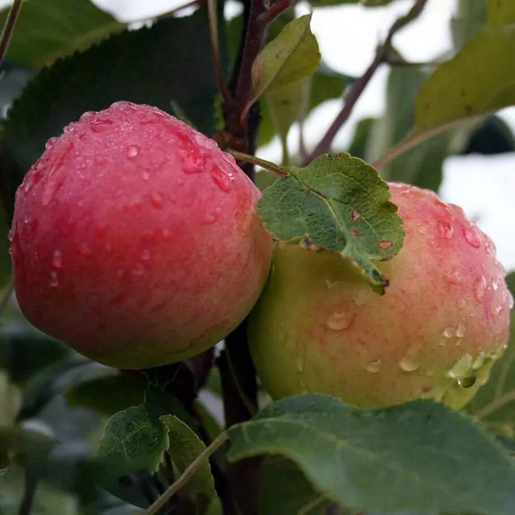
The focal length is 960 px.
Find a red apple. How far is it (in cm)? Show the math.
Pixel: (138, 239)
Edge pixels: (59, 138), (215, 341)
Size in pixels = √((215 − 59)² + (341 − 138)²) = 256 px
Real size ≈ 6.7 cm
Depth = focal length × real size / size in pixels = 960 × 6.7 / 256 = 25.1 cm
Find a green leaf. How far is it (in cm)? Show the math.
Pixel: (336, 211)
Edge pixels: (271, 185), (401, 238)
Size in pixels = √((401 − 271)² + (238 − 185)²) = 140 px
Real size ≈ 3.8 cm
Depth = focal length × real size / size in pixels = 960 × 3.8 / 140 = 26.1 cm
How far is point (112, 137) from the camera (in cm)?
25.4
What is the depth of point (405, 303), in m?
0.267
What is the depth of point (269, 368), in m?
0.285
